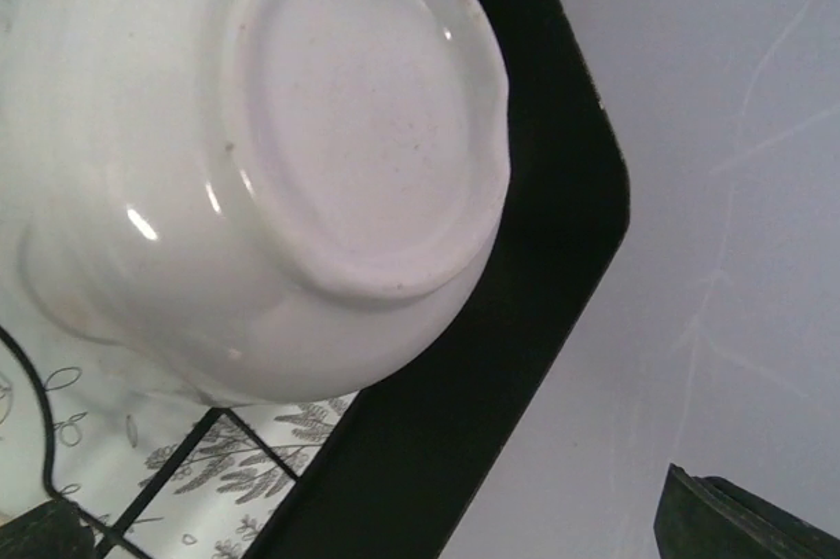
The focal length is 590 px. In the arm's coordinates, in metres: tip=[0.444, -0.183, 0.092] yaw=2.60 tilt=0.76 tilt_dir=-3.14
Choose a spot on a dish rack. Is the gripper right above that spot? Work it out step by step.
Dish rack: at (424, 429)
Spot straight below the gripper: (193, 434)
Error right in the image ~ 0.038 m
Error up in the image ~ 0.005 m
Image right, in the arm's axes = (cos(yaw), sin(yaw)) = (cos(2.60), sin(2.60)) = (-0.857, 0.516)
Image up, in the arm's axes = (-sin(yaw), cos(yaw)) = (-0.516, -0.857)
Move = error right * image right + error up * image up = 0.038 * (-0.857, 0.516) + 0.005 * (-0.516, -0.857) = (-0.035, 0.015) m
Target = tip + move = (0.444, -0.183) + (-0.035, 0.015) = (0.409, -0.168) m
Distance to move = sqrt((-0.035)**2 + 0.015**2) = 0.038 m
Lined up (within 0.02 m)? 0.038 >= 0.02, so no
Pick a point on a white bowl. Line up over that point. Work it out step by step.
White bowl: at (230, 143)
Spot straight below the gripper: (193, 434)
Error right in the image ~ -0.022 m (measured in the arm's xy plane; from this camera angle, the point appears right of the landing spot)
Error up in the image ~ 0.059 m
Image right, in the arm's axes = (cos(yaw), sin(yaw)) = (cos(2.60), sin(2.60)) = (-0.857, 0.516)
Image up, in the arm's axes = (-sin(yaw), cos(yaw)) = (-0.516, -0.857)
Move = error right * image right + error up * image up = -0.022 * (-0.857, 0.516) + 0.059 * (-0.516, -0.857) = (-0.012, -0.062) m
Target = tip + move = (0.444, -0.183) + (-0.012, -0.062) = (0.432, -0.245) m
Distance to move = sqrt((-0.012)**2 + (-0.062)**2) = 0.063 m
Already lined up (within 0.02 m)? 0.063 >= 0.02, so no
